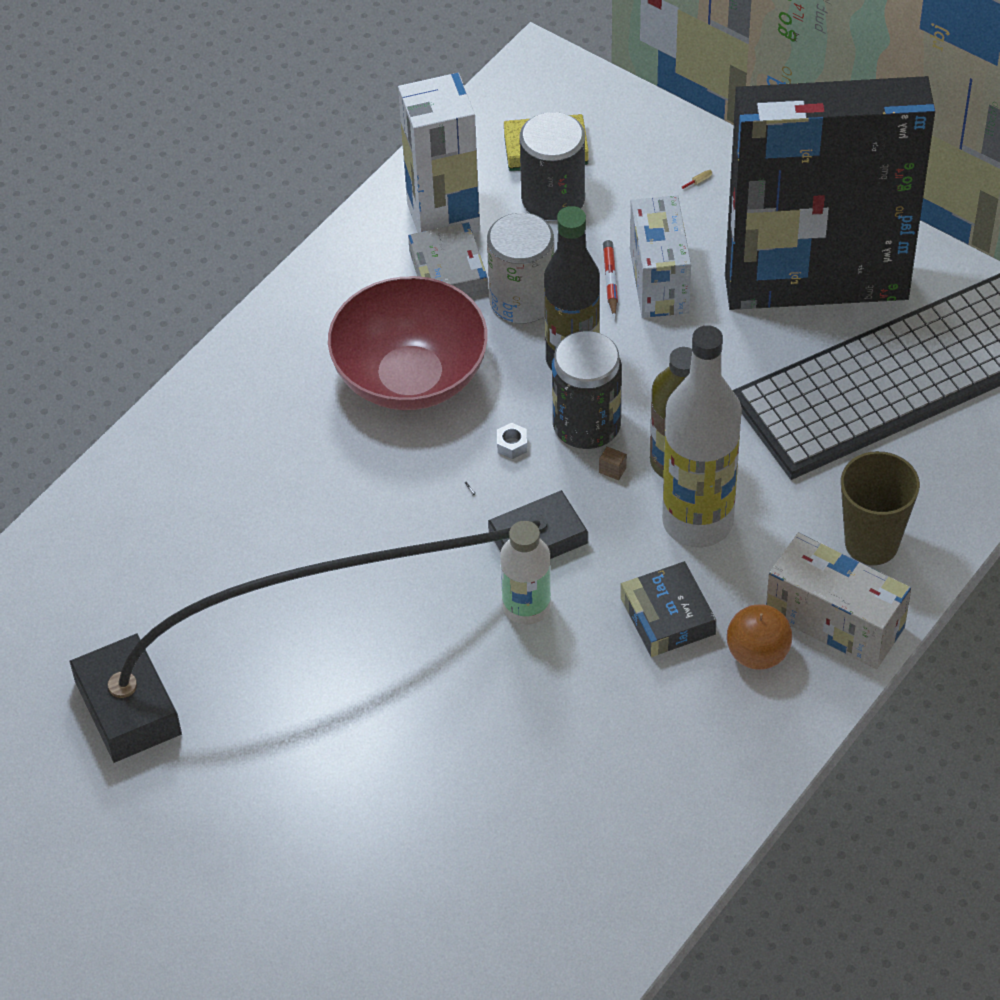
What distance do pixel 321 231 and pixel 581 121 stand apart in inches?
13.17

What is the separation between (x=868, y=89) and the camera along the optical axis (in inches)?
116.46

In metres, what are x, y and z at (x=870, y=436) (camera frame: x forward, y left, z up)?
(3.051, -0.398, 0.068)

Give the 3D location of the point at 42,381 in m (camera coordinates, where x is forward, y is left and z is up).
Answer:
(4.082, 0.658, 0.170)

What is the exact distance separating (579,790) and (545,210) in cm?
75.4

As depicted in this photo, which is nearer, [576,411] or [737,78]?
[576,411]

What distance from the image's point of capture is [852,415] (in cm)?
306.4

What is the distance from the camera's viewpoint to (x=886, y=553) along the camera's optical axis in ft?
9.677

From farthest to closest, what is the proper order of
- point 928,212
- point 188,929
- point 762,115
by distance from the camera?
point 928,212
point 762,115
point 188,929

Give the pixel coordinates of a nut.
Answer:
[508,434]

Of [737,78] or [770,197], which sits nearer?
[770,197]

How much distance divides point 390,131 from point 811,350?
54.29 inches

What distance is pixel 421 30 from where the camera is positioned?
14.715ft

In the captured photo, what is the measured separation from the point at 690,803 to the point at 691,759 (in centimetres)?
5.1

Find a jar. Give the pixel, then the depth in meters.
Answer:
[586,390], 2.984 meters

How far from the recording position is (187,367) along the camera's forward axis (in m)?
3.149

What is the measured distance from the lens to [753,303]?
10.402 ft

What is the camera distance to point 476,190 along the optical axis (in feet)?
10.498

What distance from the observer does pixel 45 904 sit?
2755mm
